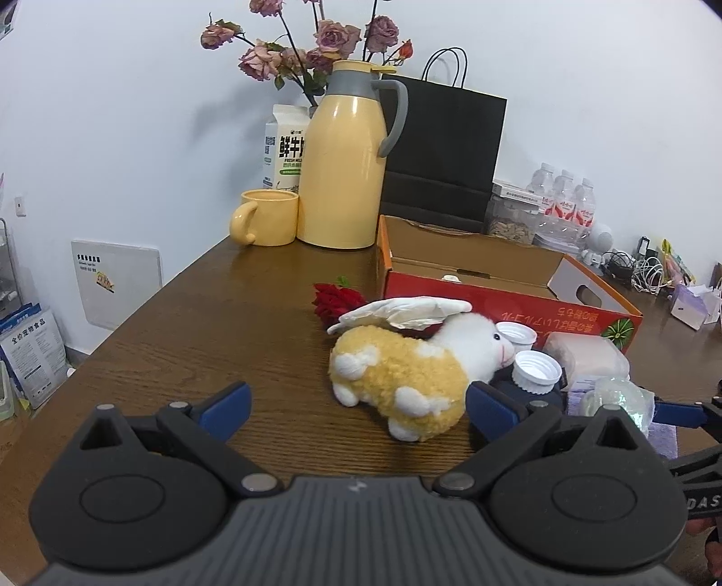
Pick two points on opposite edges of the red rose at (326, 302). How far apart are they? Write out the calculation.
Real span ≈ 4.0 cm
Endpoints: (314, 310), (350, 288)
Span in the image = √((350 − 314)² + (310 − 288)²) = 42 px
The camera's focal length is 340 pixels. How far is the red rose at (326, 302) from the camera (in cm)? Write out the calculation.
Depth = focal length × real span ÷ span in the image = 340 × 4.0 ÷ 42 = 32.4 cm
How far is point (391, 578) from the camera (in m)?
0.036
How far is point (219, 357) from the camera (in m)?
0.265
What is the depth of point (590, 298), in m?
0.412
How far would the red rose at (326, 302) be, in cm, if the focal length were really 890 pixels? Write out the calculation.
Depth = focal length × real span ÷ span in the image = 890 × 4.0 ÷ 42 = 84.8 cm
